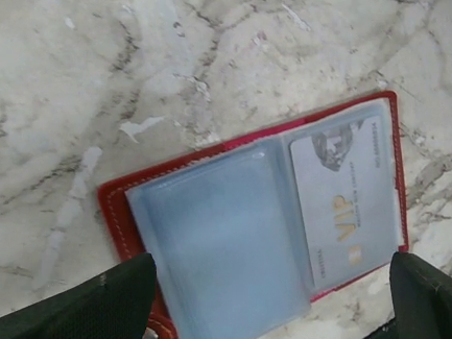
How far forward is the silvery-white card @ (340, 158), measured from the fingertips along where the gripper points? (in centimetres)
8.6
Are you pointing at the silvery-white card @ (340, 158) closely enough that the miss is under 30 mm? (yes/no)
no
